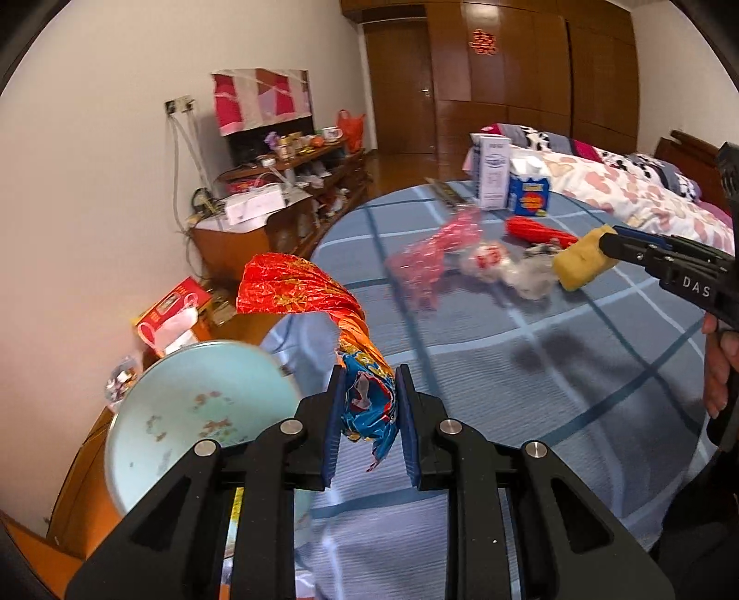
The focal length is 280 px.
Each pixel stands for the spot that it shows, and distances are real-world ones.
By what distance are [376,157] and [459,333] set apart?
398.1cm

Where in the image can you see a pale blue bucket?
(194, 406)

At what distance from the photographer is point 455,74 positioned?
7.713ft

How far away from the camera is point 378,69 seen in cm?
297.4

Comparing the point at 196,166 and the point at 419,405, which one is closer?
the point at 419,405

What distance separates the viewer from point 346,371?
116mm

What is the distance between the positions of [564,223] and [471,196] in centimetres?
18.0

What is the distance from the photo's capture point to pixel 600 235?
16.4cm

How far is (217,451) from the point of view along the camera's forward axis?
63 millimetres

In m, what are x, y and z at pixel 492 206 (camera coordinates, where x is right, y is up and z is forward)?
(0.210, 0.167, 0.438)

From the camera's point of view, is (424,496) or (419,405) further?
(424,496)

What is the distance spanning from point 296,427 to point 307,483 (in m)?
0.018

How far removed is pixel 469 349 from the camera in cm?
22.2

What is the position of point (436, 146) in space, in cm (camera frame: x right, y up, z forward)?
(84.1, 200.6, 318.2)

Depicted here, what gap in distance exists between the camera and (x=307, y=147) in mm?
1429

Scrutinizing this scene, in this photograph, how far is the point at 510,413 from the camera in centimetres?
16.8

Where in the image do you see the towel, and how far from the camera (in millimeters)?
[582, 266], 163 millimeters

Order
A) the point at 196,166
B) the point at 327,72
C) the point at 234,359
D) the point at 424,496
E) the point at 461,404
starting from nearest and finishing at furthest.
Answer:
the point at 424,496 → the point at 461,404 → the point at 234,359 → the point at 196,166 → the point at 327,72

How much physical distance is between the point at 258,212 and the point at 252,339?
529 millimetres
